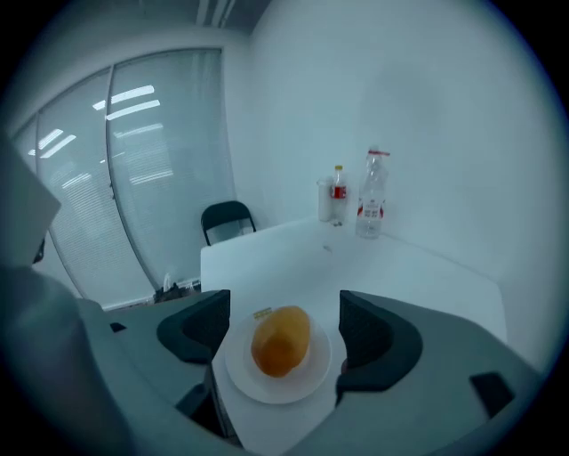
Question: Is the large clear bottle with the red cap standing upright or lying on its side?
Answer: Standing upright

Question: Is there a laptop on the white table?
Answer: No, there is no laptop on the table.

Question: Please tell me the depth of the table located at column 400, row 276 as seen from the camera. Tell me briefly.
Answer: The depth is 26.5 centimeters.

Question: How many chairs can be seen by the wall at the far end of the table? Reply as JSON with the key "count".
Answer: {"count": 1}

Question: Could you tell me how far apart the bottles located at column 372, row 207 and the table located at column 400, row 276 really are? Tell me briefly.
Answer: The distance is about 23.6 centimeters.

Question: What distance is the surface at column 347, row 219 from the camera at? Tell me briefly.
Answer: Estimated at 56.5 centimeters.

